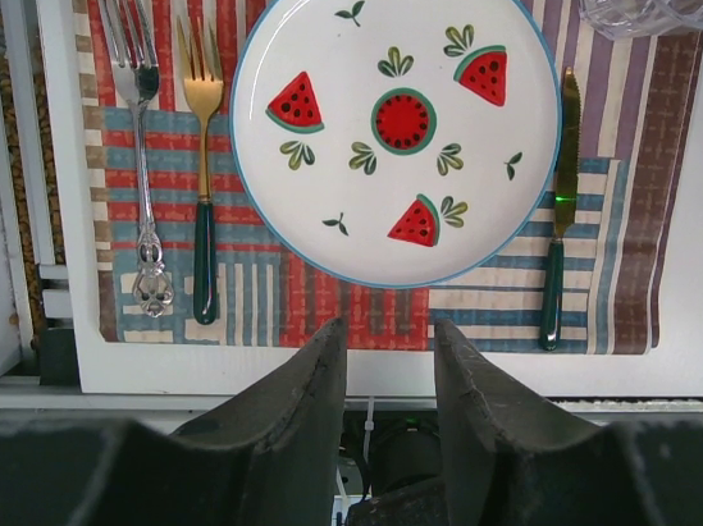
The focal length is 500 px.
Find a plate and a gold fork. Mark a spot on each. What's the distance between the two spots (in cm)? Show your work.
Plate: at (396, 106), depth ~ 32.0 cm
Gold fork: at (202, 76), depth ~ 30.8 cm
Difference across the image ~ 12.1 cm
Depth difference = 32.0 - 30.8 = 1.2 cm
Total distance = sqrt(difference across the image**2 + depth difference**2) = sqrt(12.1**2 + 1.2**2) = 12.2 cm
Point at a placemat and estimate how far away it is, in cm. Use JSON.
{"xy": [638, 82], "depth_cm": 33.7}
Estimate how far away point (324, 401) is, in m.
0.10
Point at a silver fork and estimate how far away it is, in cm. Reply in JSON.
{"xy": [133, 69], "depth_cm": 30.2}
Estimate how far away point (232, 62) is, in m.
0.31
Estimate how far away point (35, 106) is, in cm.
33.0
